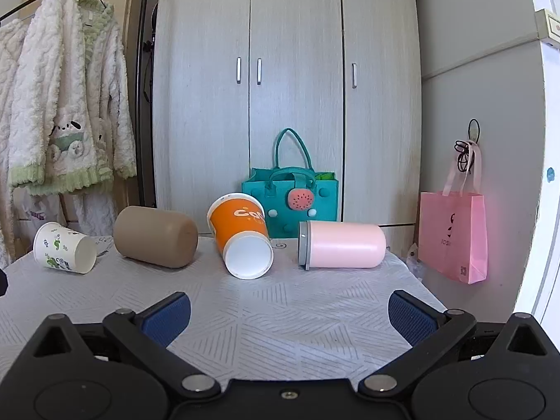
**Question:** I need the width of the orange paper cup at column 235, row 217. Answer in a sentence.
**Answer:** I'd say 6.5 centimeters.

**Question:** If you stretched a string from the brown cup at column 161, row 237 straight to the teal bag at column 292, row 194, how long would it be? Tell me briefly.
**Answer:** roughly 58.5 centimeters

